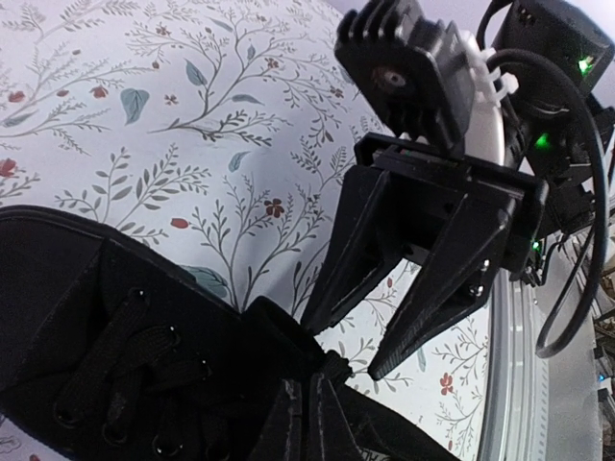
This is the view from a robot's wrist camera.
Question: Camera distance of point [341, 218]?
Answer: 5.7 inches

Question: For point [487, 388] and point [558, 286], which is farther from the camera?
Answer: point [558, 286]

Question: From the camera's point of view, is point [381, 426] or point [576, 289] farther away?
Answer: point [576, 289]

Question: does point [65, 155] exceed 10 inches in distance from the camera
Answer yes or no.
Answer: no

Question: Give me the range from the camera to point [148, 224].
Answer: 6.0 inches

